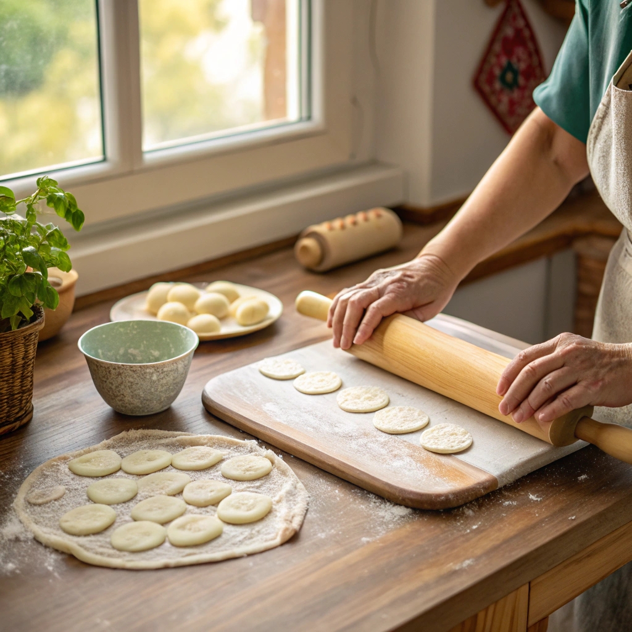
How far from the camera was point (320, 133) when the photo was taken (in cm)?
186

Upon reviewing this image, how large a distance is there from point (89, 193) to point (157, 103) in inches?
9.9

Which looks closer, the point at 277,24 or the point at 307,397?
the point at 307,397

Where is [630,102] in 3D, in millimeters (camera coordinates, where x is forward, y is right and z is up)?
(1001, 412, 279)

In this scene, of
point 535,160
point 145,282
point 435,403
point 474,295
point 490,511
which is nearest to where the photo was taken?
point 490,511

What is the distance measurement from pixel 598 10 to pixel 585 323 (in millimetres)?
1105

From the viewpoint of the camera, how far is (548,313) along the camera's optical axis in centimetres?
210

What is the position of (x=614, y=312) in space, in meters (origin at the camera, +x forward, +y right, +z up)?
(1.19, 0.46, 0.01)

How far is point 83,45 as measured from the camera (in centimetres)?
144

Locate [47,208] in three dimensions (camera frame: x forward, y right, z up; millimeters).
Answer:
(1415, -498, 199)

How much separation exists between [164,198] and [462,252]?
2.23ft

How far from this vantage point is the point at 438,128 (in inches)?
75.0

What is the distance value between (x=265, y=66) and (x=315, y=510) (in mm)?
1214

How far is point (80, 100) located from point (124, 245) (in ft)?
0.94

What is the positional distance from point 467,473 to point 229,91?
44.6 inches

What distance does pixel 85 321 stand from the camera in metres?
1.36

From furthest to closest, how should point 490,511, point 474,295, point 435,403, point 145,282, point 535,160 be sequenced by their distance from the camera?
1. point 474,295
2. point 145,282
3. point 535,160
4. point 435,403
5. point 490,511

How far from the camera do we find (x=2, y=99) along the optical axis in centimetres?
135

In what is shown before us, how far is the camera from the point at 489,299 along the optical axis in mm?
1894

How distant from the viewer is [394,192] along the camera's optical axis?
1.95m

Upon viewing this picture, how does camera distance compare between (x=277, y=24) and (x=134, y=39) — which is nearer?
(x=134, y=39)

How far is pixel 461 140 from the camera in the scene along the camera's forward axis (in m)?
1.97

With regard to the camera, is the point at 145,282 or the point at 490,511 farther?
the point at 145,282
